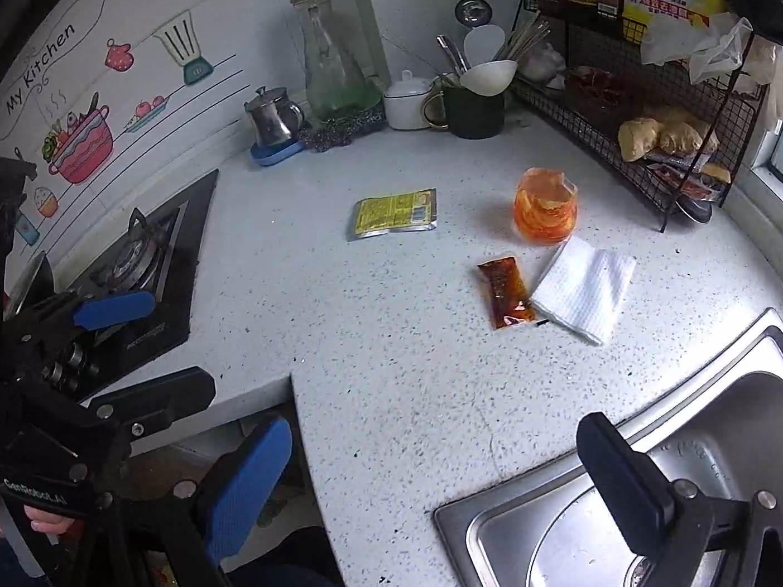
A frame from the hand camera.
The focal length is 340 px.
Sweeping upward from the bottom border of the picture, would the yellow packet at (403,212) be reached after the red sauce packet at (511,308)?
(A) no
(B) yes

B

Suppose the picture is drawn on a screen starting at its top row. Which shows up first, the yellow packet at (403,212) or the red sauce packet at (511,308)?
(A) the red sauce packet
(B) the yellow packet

B

